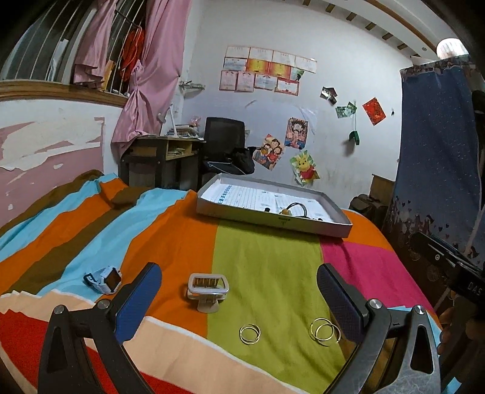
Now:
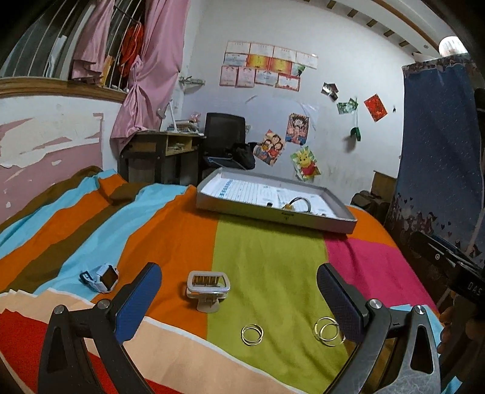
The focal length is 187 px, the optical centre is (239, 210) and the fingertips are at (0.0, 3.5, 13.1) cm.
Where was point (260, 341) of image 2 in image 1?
[257, 340]
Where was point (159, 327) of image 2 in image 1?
[161, 326]
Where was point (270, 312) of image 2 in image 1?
[269, 313]
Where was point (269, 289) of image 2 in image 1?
[267, 290]
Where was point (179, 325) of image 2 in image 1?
[180, 325]
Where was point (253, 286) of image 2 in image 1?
[253, 286]
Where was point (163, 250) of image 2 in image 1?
[164, 253]
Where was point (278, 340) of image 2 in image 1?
[276, 340]
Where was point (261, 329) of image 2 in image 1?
[258, 329]
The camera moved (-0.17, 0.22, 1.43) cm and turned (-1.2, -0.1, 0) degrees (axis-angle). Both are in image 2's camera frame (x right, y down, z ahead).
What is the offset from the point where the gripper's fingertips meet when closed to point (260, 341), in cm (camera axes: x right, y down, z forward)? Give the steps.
In image 1: (257, 340)
Lens distortion: too large to triangulate
Depth ≈ 21.5 cm
Right of the camera ≈ 2.9 cm
Down from the camera ≈ 18.3 cm
From the fingertips = (right, down, depth) - fingertips = (2.9, 18.3, 21.5) - (0.0, 3.5, 13.1) = (2.9, 14.8, 8.4) cm
Would closing now pinch that exact spot? no
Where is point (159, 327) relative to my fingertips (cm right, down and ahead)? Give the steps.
In image 1: (161, 326)
Lens distortion: too large to triangulate
Depth ≈ 19.0 cm
Right of the camera ≈ -10.4 cm
Down from the camera ≈ 15.0 cm
From the fingertips = (right, down, depth) - fingertips = (-10.4, 15.0, 19.0) - (0.0, 3.5, 13.1) = (-10.4, 11.5, 5.9) cm
Would closing now pinch that exact spot? no
